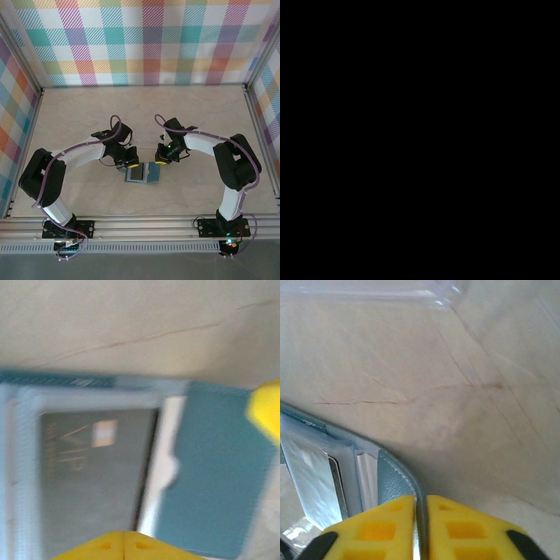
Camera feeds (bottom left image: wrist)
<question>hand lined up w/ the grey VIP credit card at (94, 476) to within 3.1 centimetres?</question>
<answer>Yes.</answer>
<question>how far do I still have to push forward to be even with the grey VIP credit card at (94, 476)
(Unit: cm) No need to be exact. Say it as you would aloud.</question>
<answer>Four centimetres.</answer>
